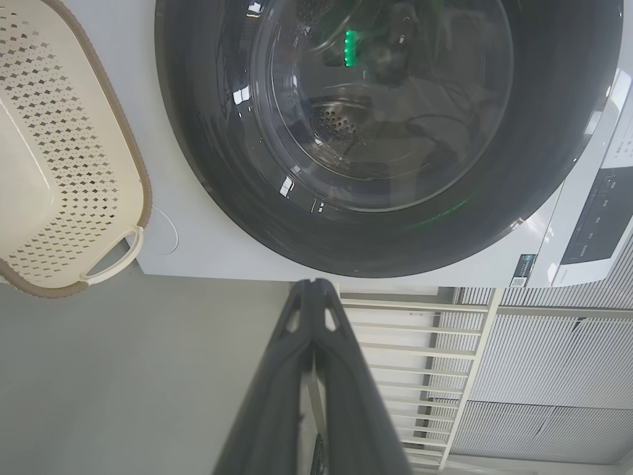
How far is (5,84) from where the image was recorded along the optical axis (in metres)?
0.363

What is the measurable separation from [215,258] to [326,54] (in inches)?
13.82

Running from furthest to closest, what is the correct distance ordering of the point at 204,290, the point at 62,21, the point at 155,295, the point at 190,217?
the point at 204,290, the point at 155,295, the point at 190,217, the point at 62,21

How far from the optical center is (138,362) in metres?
0.601

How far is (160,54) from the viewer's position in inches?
13.08

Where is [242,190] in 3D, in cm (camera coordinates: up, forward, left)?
(5.8, 40.4, 9.2)

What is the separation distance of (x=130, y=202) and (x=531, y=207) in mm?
511

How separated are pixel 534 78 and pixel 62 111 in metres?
0.541

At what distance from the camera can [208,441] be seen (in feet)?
2.782

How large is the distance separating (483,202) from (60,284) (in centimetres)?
48.6

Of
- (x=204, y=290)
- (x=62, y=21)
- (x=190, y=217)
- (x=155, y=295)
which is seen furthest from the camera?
(x=204, y=290)

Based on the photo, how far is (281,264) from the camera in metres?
0.524

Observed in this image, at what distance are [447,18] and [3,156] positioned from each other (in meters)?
0.547

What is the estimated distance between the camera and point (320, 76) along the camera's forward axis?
0.391 m

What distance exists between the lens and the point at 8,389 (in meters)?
0.377

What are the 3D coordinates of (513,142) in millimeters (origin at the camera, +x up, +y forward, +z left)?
(105, 348, -220)

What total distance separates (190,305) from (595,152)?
0.798 m

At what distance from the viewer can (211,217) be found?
1.607 feet

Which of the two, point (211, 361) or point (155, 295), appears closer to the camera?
point (155, 295)

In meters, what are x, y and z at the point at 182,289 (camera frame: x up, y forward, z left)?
(-0.120, 0.744, 0.307)

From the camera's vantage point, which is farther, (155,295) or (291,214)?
(155,295)

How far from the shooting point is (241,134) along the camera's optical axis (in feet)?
1.244

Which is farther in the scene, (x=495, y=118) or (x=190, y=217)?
(x=190, y=217)
